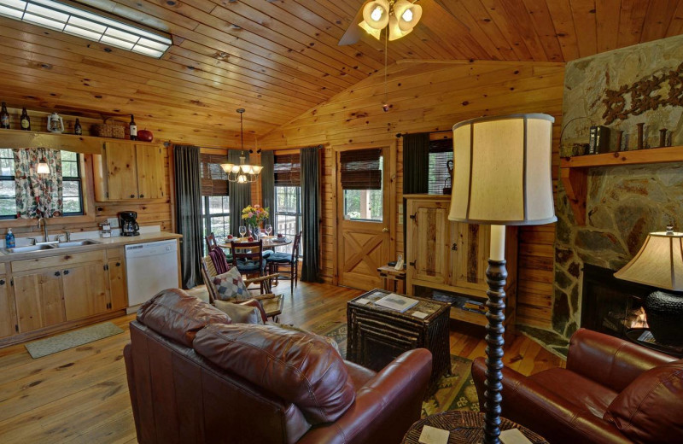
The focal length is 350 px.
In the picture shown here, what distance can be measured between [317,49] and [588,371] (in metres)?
3.81

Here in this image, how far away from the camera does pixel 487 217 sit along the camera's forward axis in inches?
40.0

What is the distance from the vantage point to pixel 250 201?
6.45 meters

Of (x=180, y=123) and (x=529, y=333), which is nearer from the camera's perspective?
(x=529, y=333)

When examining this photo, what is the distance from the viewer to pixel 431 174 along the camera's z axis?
442 centimetres

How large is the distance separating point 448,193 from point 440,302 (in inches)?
54.6

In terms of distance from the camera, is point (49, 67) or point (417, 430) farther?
point (49, 67)

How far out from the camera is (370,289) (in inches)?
208

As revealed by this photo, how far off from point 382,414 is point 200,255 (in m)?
4.74

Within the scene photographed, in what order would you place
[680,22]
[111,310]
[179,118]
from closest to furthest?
[680,22], [111,310], [179,118]

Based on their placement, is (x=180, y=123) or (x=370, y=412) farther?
(x=180, y=123)

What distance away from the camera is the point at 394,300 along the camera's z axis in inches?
117

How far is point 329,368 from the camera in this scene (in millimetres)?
1301

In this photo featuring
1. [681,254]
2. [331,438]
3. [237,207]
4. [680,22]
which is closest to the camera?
[331,438]

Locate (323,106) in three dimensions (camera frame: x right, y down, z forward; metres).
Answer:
(-0.27, -1.81, 5.47)

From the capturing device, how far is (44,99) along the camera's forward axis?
3826mm

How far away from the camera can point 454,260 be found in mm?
3689

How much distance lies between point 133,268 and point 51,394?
1826 mm

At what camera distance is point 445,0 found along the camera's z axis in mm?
2658

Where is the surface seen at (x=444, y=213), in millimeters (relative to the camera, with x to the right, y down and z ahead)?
(1087, -95, 3689)

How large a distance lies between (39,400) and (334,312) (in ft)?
9.38

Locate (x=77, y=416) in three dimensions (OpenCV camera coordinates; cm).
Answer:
(-186, 136, 245)

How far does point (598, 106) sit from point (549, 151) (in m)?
2.78
